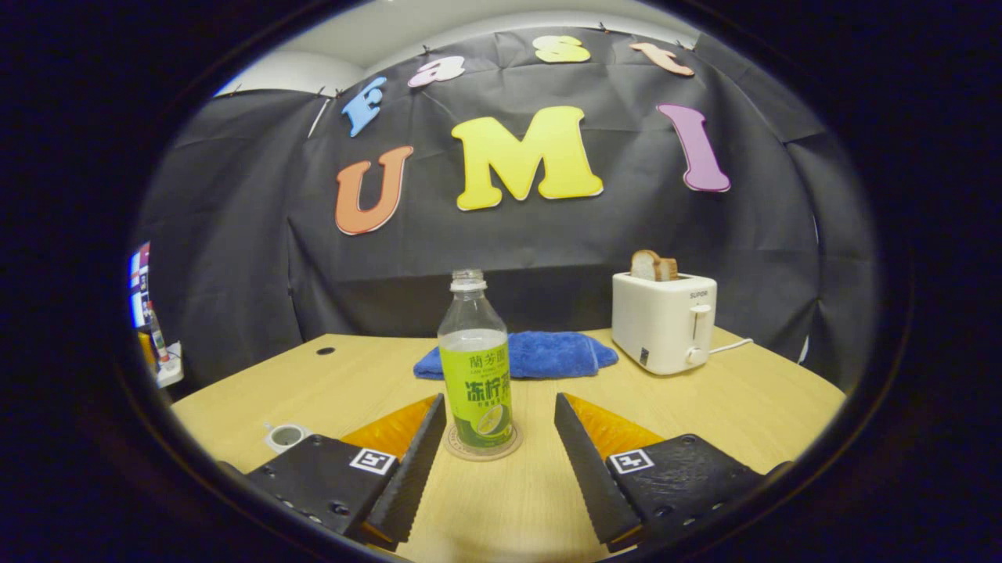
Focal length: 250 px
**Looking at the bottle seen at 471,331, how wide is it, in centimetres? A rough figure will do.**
around 5 centimetres

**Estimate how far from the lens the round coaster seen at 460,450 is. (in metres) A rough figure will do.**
around 0.22 metres

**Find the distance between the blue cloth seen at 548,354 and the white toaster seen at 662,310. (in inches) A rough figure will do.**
around 8 inches

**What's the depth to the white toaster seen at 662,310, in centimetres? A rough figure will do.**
around 31 centimetres

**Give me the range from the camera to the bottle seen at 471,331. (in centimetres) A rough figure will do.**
around 19 centimetres

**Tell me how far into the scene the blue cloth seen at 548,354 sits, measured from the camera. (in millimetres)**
around 420 millimetres

